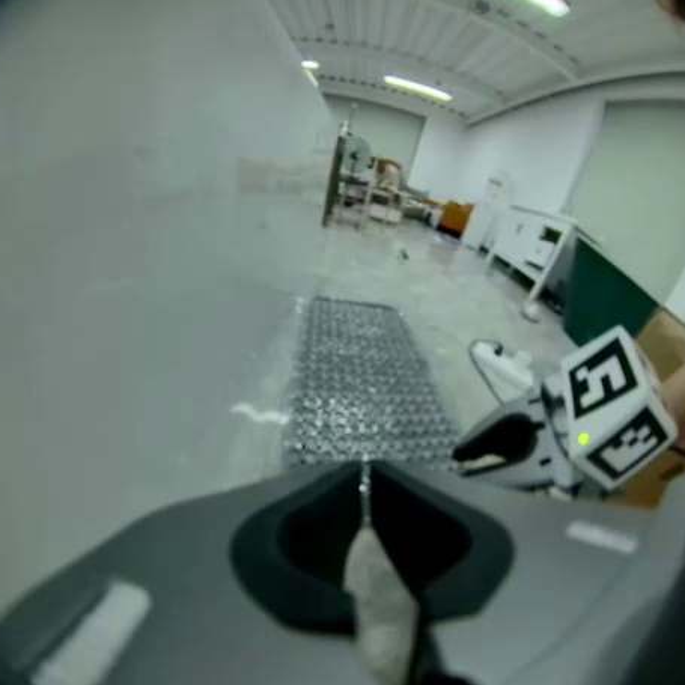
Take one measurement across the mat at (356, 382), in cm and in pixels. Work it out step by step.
True size ≈ 34.2 cm
Edges: (293, 383), (432, 381)
Size in pixels = sqrt((432 - 293)^2 + (383 - 381)^2) = 139 px
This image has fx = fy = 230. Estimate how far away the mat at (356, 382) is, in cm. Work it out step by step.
Distance from the camera = focal length * true size / size in pixels = 230 * 34.2 / 139 = 56.6 cm
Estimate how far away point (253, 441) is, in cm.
35.9
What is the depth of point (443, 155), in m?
4.220
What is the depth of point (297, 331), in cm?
61.7
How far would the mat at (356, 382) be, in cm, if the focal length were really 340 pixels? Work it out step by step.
Distance from the camera = focal length * true size / size in pixels = 340 * 34.2 / 139 = 83.7 cm
